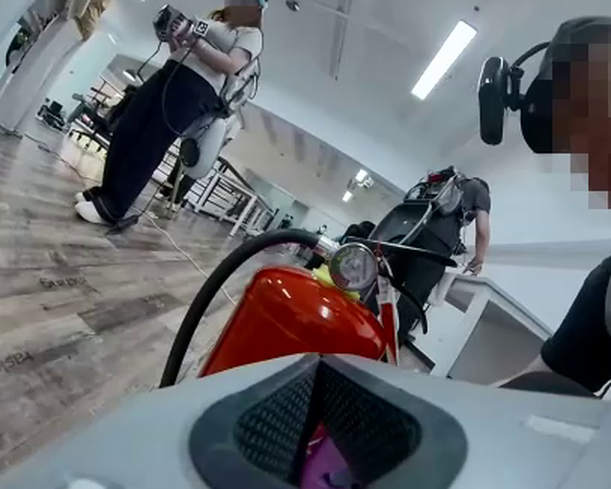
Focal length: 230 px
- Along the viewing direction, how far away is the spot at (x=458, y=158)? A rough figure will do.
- 131in
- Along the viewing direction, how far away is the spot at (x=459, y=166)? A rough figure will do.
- 136in
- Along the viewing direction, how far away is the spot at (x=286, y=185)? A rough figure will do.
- 203in
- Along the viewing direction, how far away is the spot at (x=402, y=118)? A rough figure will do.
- 137in
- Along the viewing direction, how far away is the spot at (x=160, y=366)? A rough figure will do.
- 18in
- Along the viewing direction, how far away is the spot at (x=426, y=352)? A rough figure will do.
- 90in
